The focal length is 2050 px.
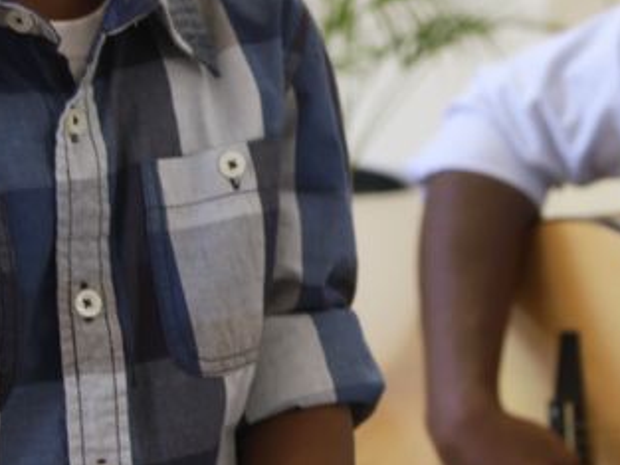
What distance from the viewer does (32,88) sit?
1110mm

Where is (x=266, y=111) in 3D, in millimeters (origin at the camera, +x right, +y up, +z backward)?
(-25, 69, -1172)

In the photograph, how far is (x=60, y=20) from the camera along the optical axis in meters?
1.14

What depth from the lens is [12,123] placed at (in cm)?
110

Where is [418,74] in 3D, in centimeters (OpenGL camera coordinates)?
(21, 31, -397)

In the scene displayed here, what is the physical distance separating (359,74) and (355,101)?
297mm

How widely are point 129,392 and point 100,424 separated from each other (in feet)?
0.08

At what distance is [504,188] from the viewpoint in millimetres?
1841

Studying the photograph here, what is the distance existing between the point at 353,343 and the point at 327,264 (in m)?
0.05

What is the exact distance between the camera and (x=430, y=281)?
183cm

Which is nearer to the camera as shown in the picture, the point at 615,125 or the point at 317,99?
the point at 317,99

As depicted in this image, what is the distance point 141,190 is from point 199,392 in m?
0.11

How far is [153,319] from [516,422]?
0.71 m

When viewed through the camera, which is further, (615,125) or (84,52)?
(615,125)

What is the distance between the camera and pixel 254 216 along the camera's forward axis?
1146 mm

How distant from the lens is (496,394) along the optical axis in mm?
1795

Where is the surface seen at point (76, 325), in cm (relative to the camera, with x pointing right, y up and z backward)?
(-12, -5, -109)

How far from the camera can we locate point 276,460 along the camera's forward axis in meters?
1.17

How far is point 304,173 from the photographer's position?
47.3 inches

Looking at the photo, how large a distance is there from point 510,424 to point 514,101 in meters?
0.30
